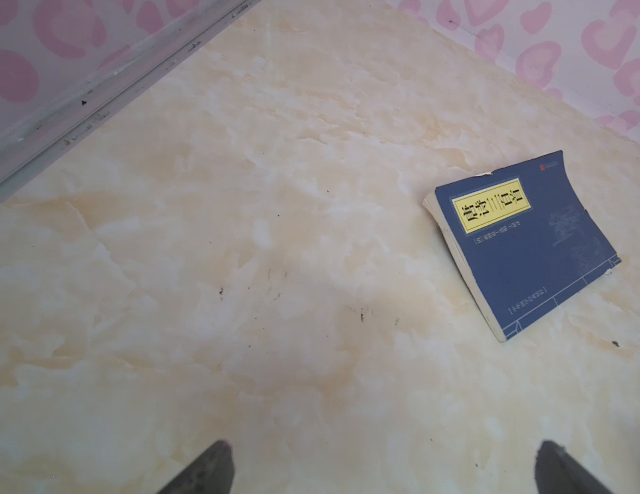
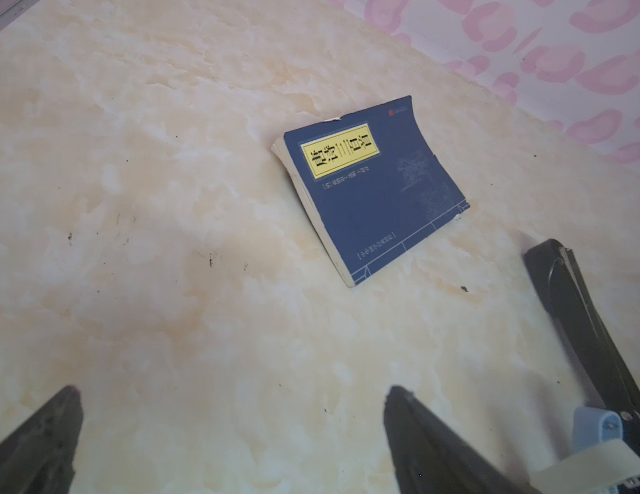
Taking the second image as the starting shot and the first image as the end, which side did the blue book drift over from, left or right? Left
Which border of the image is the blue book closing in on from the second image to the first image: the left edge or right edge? Right edge
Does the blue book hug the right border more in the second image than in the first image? No
